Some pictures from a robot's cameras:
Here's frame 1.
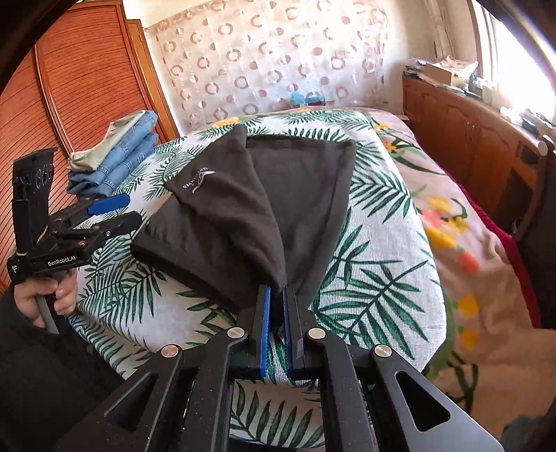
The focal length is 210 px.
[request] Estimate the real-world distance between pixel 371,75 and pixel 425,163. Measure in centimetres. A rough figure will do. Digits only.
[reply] 149
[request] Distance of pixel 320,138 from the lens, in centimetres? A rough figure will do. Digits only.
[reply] 29
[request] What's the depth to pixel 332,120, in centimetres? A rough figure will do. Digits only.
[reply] 34
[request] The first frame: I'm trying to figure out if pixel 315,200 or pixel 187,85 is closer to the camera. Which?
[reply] pixel 315,200
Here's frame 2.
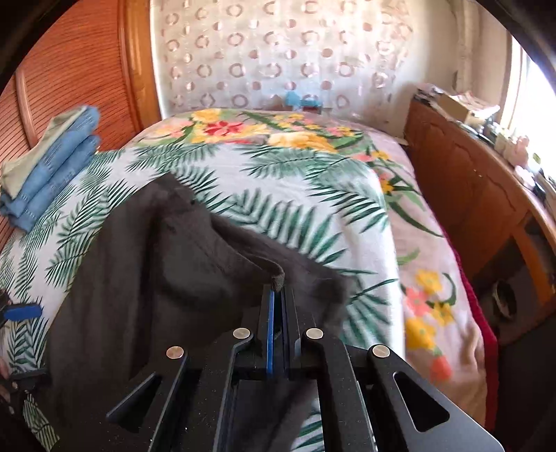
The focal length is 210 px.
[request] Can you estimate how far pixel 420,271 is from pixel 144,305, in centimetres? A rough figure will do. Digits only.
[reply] 51
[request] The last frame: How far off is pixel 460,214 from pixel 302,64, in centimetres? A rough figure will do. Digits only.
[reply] 161
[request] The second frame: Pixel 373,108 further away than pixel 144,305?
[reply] yep
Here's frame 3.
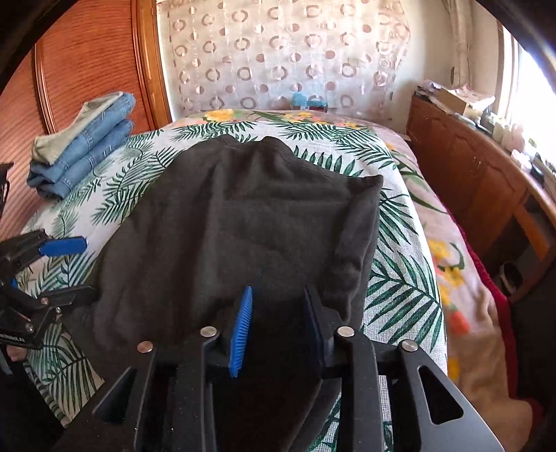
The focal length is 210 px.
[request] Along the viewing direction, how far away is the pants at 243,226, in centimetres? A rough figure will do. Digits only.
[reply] 14
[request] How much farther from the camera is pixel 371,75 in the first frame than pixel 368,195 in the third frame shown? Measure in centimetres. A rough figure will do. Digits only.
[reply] 126
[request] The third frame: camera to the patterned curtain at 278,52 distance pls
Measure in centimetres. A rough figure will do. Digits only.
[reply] 135
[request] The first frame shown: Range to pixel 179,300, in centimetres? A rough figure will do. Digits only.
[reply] 14
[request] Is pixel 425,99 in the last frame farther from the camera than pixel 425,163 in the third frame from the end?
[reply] yep
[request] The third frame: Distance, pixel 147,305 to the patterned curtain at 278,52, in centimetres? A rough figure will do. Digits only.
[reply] 206
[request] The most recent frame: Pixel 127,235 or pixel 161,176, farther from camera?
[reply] pixel 161,176
